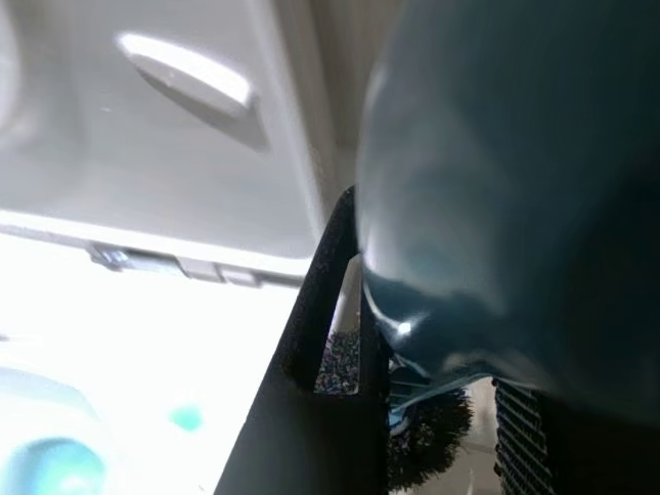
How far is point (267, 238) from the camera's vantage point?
0.312 metres

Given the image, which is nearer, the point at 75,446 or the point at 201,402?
the point at 201,402

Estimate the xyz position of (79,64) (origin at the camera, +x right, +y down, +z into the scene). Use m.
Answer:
(-0.084, -0.062, 0.227)

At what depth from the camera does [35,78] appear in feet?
0.782

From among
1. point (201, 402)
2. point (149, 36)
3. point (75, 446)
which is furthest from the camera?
point (75, 446)

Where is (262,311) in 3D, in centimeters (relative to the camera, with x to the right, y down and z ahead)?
(-3.7, 3.4, 37.0)

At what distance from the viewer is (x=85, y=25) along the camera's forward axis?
209 millimetres

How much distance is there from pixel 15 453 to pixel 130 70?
0.425m

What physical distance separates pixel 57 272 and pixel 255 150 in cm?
19.0

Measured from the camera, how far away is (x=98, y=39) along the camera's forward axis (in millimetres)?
214

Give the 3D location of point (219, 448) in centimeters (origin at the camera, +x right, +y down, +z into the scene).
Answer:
(-5.8, 10.5, 35.5)

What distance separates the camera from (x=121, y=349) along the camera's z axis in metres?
0.372

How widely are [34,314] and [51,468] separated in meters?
0.230

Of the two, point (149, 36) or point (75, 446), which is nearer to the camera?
point (149, 36)

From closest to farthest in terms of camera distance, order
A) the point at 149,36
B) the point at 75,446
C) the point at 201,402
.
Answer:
the point at 149,36
the point at 201,402
the point at 75,446

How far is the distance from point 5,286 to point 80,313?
0.047 meters

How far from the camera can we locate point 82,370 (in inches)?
14.65

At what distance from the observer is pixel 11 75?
0.251 metres

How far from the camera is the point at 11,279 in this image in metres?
0.385

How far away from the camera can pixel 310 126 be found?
23.0cm

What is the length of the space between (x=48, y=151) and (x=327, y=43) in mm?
141

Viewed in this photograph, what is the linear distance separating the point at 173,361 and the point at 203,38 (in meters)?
0.213

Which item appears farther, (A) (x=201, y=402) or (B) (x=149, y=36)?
(A) (x=201, y=402)
